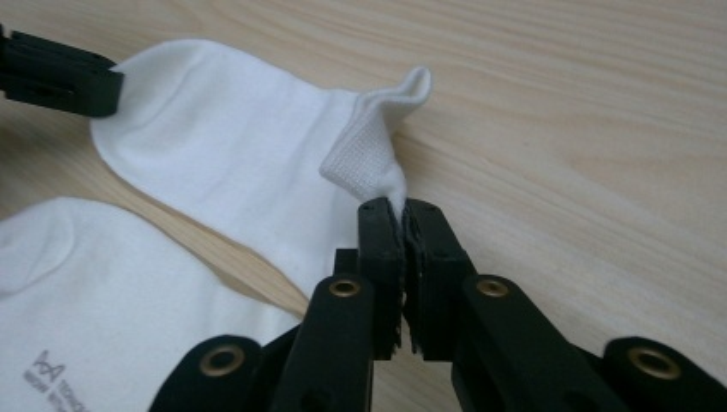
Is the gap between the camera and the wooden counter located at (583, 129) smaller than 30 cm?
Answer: Yes.
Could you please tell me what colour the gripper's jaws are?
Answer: Black
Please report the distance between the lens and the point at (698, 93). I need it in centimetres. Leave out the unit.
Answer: 15
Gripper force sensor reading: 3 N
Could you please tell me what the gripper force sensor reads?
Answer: The gripper force sensor reads 3 N.
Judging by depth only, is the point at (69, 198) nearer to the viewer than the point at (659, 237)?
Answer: No.
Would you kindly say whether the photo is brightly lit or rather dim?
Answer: Rather dim
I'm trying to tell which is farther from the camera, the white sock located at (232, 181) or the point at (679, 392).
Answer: white sock located at (232, 181)
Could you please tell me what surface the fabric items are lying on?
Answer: A light wood-grain surface
